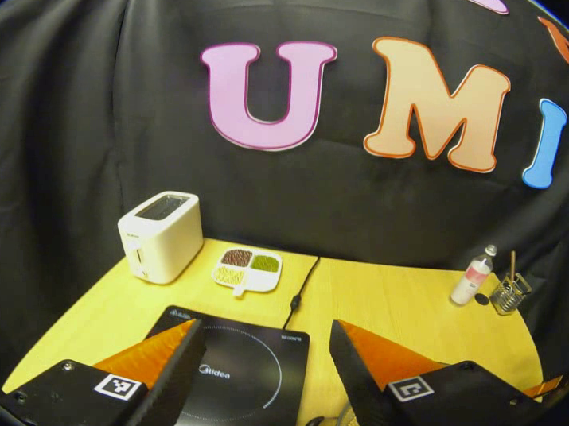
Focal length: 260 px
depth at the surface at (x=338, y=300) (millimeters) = 522
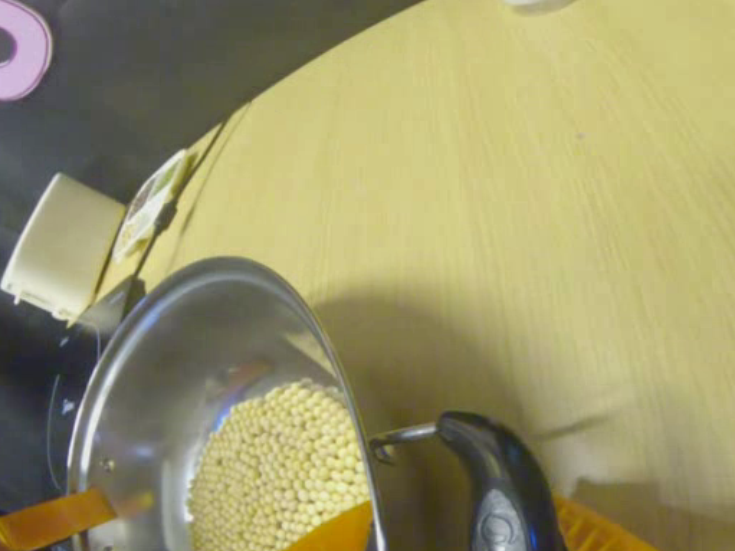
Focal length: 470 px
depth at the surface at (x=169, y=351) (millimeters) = 264
